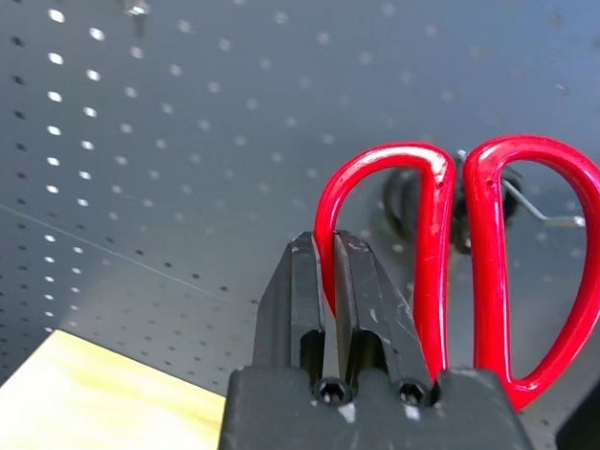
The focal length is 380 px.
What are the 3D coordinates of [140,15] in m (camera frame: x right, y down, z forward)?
(-0.087, -0.114, 0.203)

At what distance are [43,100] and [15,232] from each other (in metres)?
0.12

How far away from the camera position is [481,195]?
0.10 m

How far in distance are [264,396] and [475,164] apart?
8.5 centimetres

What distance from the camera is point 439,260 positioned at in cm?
10.6

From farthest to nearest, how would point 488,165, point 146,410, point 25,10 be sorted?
point 146,410 → point 25,10 → point 488,165

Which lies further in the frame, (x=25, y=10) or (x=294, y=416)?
(x=25, y=10)

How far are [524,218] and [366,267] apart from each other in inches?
7.07

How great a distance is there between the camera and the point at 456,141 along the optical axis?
21.1cm

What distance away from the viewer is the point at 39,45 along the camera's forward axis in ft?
0.72

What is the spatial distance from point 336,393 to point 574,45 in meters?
0.21

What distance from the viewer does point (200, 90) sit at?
0.22m

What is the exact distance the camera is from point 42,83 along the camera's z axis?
0.23 m

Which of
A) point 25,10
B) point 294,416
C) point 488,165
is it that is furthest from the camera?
point 25,10

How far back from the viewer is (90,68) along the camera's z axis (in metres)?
0.22

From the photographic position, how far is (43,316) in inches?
13.66

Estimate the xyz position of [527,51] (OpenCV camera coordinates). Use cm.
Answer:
(11.2, -8.5, 18.4)

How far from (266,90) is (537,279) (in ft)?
0.69

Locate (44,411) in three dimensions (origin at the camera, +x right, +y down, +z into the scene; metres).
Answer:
(-0.209, 0.152, 0.303)

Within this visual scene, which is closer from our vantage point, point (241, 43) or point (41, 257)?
point (241, 43)

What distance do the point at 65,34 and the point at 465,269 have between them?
286 millimetres

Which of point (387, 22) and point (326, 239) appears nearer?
point (326, 239)

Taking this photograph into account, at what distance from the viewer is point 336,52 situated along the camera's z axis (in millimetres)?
197
